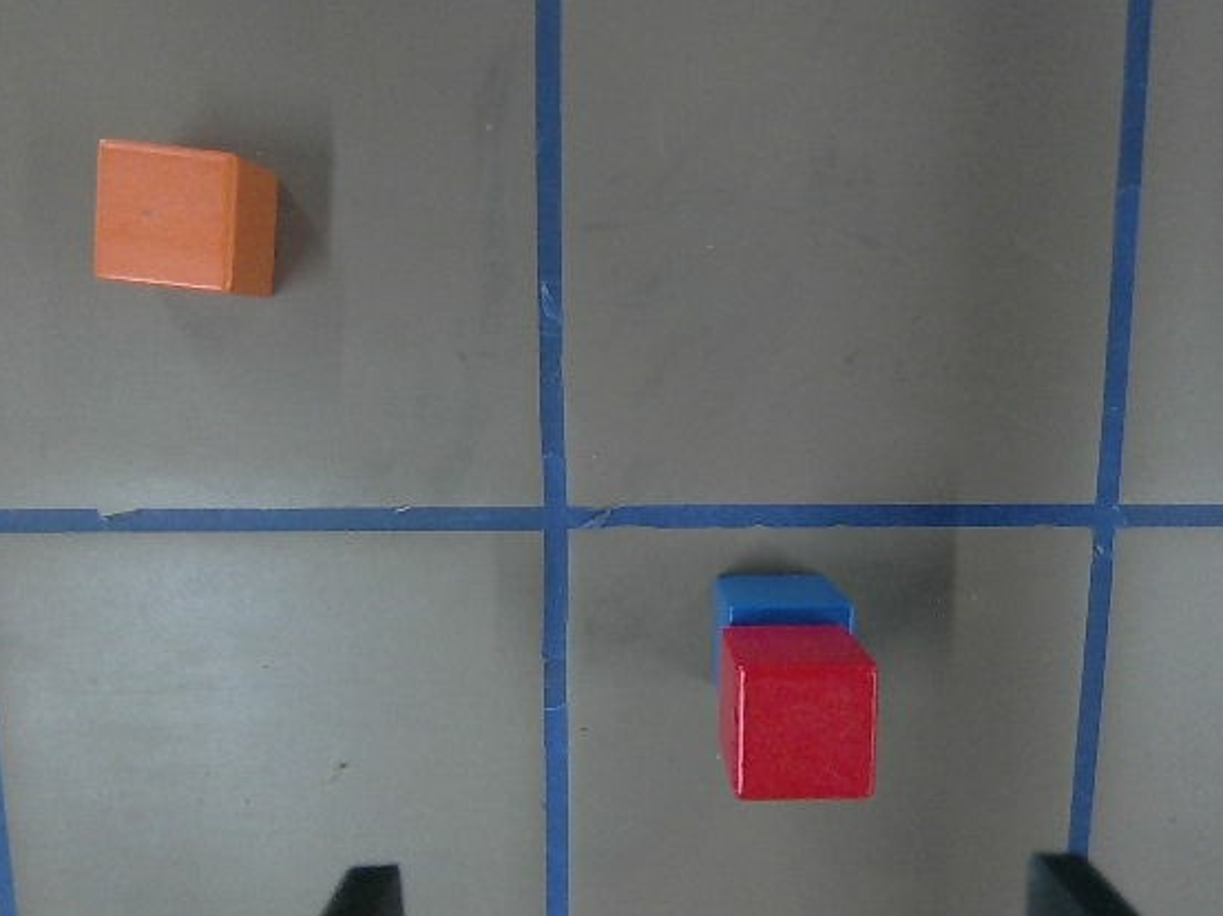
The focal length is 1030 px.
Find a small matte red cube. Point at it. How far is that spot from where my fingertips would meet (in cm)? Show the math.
Where the fingertips would meet: pixel (708, 881), depth ≈ 16.0 cm
Small matte red cube: pixel (797, 682), depth ≈ 35.2 cm
Ahead = object depth - fingertip depth = 35.2 - 16.0 = 19.2 cm
Right of the fingertips ≈ 4.4 cm
Down from the fingertips ≈ 0.1 cm
Straight-line distance = √(ahead² + right² + down²) = √(19.2² + 4.4² + 0.1²) = 19.7 cm
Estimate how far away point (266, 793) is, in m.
0.451
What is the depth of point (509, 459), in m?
0.431
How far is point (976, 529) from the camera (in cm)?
44.3
